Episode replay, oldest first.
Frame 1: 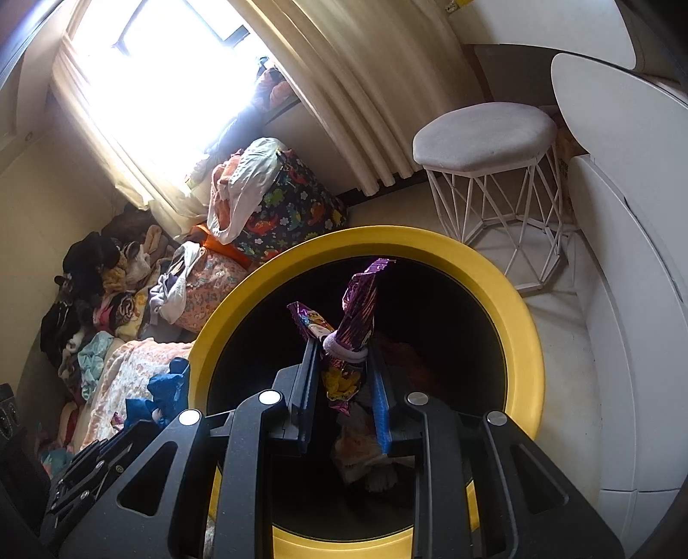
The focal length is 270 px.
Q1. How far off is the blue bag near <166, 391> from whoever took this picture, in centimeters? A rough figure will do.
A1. Approximately 13 cm.

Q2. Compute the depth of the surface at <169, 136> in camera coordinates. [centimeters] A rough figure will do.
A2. Approximately 147 cm.

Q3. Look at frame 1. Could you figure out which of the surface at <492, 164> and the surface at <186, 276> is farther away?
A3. The surface at <186, 276>.

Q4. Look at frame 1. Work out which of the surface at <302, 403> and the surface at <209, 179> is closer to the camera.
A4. The surface at <302, 403>.

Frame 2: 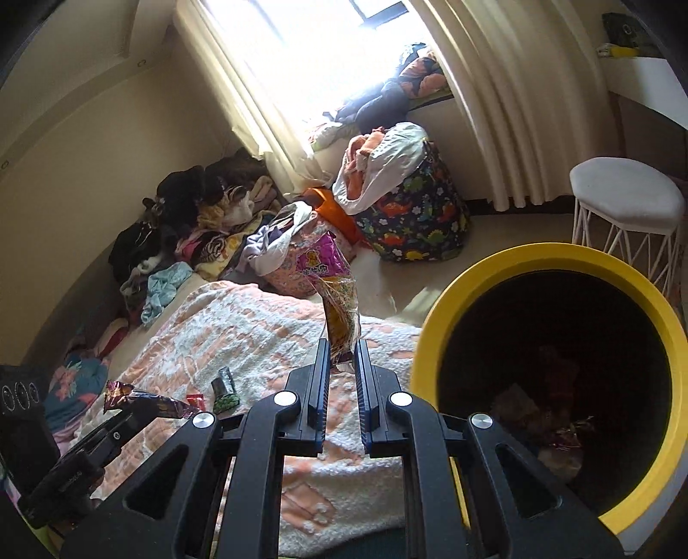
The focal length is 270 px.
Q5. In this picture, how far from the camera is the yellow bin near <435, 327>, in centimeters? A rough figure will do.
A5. Approximately 19 cm.

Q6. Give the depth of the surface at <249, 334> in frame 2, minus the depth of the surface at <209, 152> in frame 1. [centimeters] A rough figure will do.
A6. -90 cm.

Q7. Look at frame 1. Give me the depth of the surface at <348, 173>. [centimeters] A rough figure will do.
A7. Approximately 121 cm.

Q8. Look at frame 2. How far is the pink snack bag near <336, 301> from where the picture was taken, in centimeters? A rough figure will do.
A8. Approximately 14 cm.

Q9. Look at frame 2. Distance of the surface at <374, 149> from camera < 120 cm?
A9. Yes.

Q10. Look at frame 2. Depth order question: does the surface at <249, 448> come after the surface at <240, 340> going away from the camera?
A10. No.

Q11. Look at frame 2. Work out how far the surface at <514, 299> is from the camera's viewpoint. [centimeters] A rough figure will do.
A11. Approximately 22 cm.

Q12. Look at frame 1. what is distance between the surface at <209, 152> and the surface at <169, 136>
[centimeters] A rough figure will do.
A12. Approximately 64 cm.

